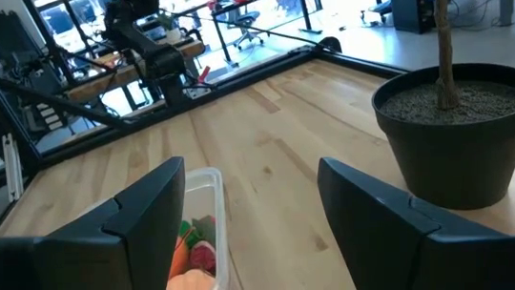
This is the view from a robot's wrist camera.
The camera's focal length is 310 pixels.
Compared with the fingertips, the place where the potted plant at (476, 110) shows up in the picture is higher.
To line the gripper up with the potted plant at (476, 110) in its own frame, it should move 19.0 cm right and 2.6 cm down.
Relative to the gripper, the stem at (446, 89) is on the right.
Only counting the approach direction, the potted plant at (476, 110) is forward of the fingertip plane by 14.2 cm.
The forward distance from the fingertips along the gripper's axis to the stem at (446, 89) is 15.8 cm.
